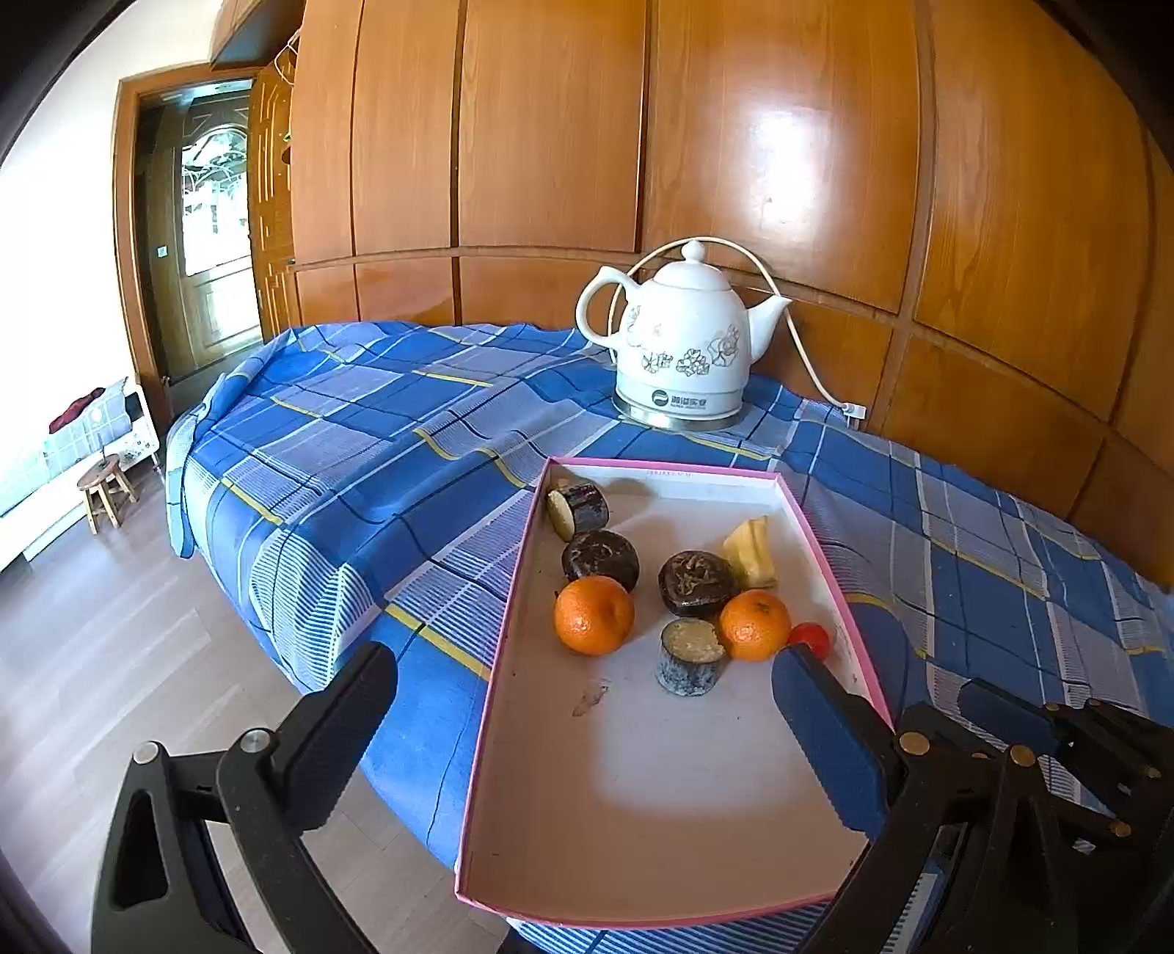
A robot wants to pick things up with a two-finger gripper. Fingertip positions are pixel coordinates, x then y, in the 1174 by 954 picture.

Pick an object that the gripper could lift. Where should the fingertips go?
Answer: [[640, 647], [732, 682]]

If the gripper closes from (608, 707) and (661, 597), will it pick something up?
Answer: No

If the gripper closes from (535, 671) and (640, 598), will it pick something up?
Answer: Yes

